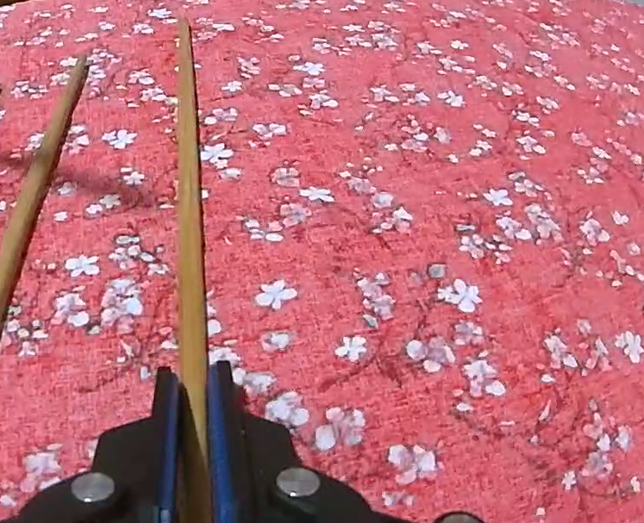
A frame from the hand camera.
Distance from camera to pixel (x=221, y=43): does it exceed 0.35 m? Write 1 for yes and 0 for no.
0
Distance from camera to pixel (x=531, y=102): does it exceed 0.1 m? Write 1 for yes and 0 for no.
1
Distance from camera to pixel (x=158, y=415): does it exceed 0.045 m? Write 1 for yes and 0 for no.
1
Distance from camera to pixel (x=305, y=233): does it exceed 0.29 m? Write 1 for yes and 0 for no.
0
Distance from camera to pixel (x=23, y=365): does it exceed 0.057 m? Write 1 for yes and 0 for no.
1
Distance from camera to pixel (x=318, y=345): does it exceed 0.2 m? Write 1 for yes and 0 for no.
0
